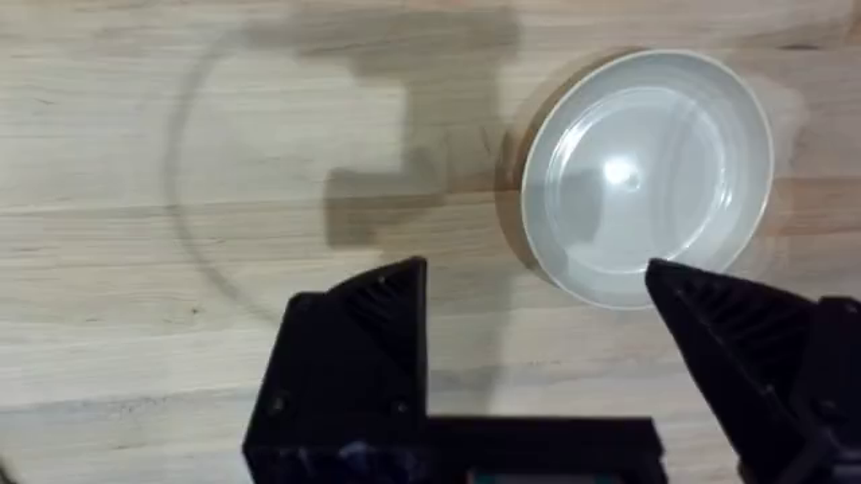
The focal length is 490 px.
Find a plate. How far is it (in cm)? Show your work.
Position in the image: (646, 176)
Edge pixels: (524, 230), (768, 121)
Apparent span = √((768 − 524)² + (230 − 121)²) = 267 px
Real span ≈ 18.8 cm
Depth = focal length × real span / apparent span = 490 × 18.8 / 267 = 34.5 cm
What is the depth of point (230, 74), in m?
0.302
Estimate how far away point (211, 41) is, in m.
0.296
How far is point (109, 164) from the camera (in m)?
0.308
